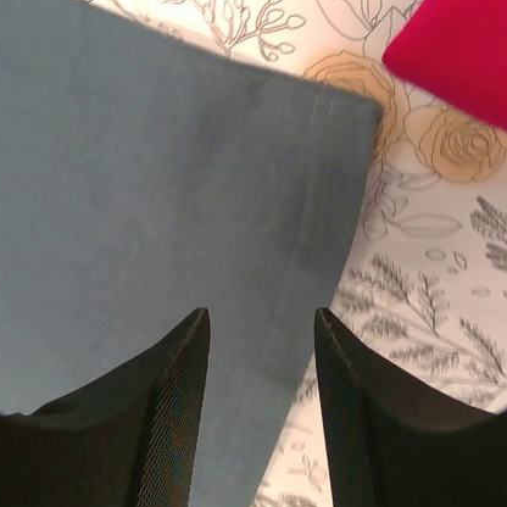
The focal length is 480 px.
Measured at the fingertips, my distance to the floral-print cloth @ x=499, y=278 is 8.7 centimetres.
